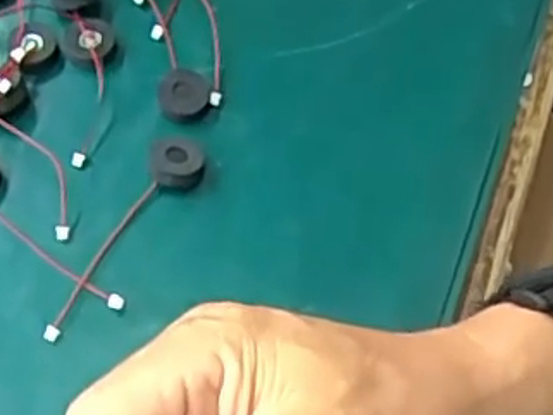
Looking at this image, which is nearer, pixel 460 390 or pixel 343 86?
pixel 460 390

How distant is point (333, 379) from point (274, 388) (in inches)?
0.61

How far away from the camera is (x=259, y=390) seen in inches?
10.01

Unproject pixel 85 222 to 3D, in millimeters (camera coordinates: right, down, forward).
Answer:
(-73, 6, 364)

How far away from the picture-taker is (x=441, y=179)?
387 millimetres

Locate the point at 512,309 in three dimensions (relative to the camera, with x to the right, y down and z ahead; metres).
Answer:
(0.070, 0.031, 0.297)

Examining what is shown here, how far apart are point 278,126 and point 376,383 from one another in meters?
0.16

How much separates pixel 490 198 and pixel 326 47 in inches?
3.70

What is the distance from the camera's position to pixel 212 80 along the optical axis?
39.7cm

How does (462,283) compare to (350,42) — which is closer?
(462,283)

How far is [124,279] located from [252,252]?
0.05 meters

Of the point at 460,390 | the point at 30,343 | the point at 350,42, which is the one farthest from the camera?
the point at 350,42

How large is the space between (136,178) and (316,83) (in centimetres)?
8.6

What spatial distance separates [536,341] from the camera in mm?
285

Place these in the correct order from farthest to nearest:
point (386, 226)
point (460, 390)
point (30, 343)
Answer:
point (386, 226), point (30, 343), point (460, 390)

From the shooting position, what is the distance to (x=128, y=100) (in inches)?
15.56

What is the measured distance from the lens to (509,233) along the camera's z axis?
377mm

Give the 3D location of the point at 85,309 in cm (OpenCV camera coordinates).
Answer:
(-7.0, 3.7, 34.9)

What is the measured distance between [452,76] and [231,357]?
20.5cm

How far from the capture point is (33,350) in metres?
0.34

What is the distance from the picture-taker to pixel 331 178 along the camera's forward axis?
0.38 metres

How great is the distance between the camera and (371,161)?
390 millimetres
